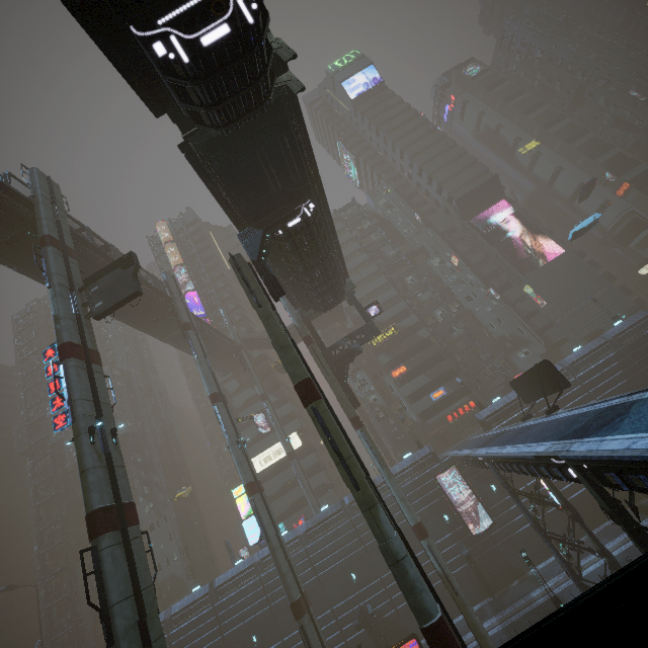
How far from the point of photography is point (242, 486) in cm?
2852

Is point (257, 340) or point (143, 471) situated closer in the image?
point (257, 340)

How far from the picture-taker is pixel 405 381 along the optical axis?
1983 inches

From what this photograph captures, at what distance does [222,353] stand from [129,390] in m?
28.3

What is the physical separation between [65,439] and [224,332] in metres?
35.4

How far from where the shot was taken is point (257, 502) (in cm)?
2712

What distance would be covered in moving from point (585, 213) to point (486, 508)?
6743cm

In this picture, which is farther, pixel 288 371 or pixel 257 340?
pixel 257 340

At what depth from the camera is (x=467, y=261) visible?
60.4 meters

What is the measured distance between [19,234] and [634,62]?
367ft

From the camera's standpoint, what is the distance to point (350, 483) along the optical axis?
39.5ft

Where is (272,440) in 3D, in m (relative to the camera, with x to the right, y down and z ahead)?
(-8.36, 19.12, 52.97)

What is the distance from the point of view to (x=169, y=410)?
2970 inches

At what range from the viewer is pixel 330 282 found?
26.1 metres

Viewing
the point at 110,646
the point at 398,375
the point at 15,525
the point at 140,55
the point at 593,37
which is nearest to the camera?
the point at 140,55

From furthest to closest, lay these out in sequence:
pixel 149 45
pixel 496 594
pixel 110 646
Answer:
pixel 496 594 > pixel 110 646 > pixel 149 45

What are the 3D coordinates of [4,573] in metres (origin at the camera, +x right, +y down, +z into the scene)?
(-61.90, 48.36, 62.78)

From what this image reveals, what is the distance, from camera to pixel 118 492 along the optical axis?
15.0m

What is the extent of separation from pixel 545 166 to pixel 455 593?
271ft

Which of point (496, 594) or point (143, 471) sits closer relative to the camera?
point (496, 594)

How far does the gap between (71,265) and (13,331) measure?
8146 centimetres

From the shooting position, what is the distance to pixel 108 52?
947 cm

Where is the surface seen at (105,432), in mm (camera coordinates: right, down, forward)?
(-11133, 5553, 16531)
